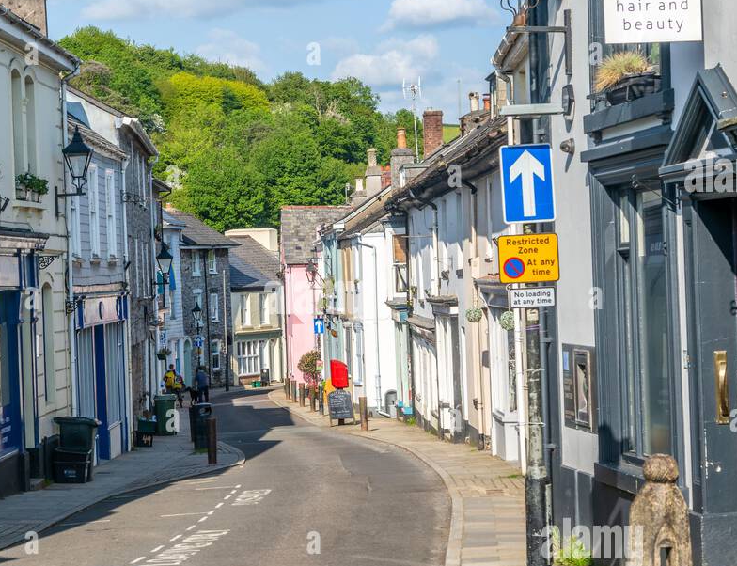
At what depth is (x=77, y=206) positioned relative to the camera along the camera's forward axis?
29.6m

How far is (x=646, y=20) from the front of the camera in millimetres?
11239

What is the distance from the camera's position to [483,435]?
30.3 metres

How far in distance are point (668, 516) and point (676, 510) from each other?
0.06 m

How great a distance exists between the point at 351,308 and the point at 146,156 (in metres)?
13.6

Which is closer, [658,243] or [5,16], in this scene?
[658,243]

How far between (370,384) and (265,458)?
18.7m

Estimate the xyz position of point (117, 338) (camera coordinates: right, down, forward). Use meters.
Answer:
(-7.02, 1.56, 35.89)

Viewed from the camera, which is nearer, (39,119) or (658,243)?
(658,243)

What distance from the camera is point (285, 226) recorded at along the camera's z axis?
257ft

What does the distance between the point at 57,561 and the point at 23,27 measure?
12519 millimetres

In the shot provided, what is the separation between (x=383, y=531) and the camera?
17945mm

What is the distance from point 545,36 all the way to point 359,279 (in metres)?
34.6

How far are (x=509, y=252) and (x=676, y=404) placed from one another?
3.01m

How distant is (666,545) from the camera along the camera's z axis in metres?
7.01

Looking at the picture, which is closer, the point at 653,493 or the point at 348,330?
the point at 653,493

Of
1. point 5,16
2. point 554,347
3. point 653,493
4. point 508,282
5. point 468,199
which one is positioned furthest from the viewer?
point 468,199

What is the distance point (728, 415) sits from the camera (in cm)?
1173

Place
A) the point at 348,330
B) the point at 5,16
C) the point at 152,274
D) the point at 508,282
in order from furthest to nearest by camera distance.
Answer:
the point at 348,330
the point at 152,274
the point at 5,16
the point at 508,282

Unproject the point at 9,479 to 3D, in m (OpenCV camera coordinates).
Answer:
(-6.71, 3.68, 23.80)

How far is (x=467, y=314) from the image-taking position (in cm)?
2962

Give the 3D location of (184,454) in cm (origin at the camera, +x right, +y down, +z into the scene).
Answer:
(-479, 447, 3335)

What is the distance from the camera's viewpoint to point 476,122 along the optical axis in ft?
126
